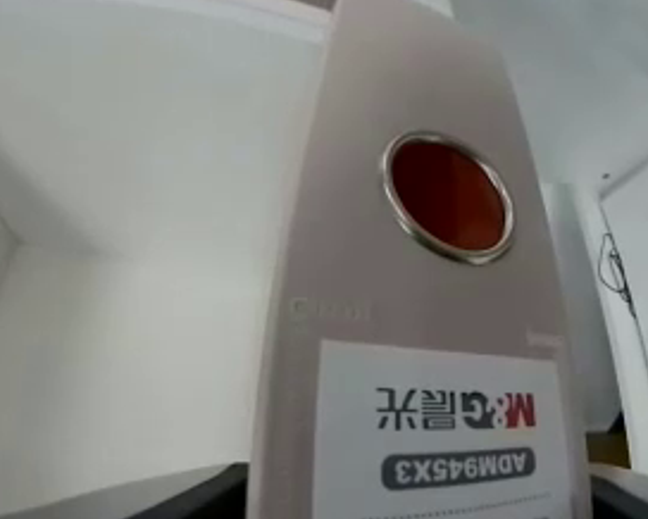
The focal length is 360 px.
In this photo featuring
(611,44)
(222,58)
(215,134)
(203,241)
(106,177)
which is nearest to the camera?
(222,58)

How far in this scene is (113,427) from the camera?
0.833 ft

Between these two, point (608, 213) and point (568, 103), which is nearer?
point (568, 103)

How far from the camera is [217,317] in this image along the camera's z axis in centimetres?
30.8

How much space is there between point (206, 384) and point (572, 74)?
576 mm

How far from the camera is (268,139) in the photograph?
19.1cm

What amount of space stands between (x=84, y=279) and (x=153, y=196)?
126mm

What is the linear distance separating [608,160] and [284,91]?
62.6cm

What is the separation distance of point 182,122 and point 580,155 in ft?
2.018

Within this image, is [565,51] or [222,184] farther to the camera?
[565,51]

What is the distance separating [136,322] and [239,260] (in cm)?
10.1

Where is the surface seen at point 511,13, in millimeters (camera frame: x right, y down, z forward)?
(208, -305, 352)

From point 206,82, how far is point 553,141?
1.827 feet

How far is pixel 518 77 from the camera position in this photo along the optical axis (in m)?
0.423

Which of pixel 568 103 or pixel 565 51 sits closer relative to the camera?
pixel 565 51

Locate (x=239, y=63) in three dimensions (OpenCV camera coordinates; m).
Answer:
(-0.040, -0.087, 0.155)

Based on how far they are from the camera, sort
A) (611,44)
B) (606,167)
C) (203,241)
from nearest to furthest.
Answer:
1. (203,241)
2. (611,44)
3. (606,167)

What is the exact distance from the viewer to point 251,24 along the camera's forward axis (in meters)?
0.139

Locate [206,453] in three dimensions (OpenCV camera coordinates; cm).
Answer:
(-9.7, 14.8, 26.0)

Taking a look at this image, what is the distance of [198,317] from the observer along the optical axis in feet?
1.001

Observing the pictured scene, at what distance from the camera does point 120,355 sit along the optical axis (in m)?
0.279

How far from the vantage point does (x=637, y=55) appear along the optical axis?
342mm

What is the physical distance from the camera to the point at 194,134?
192mm
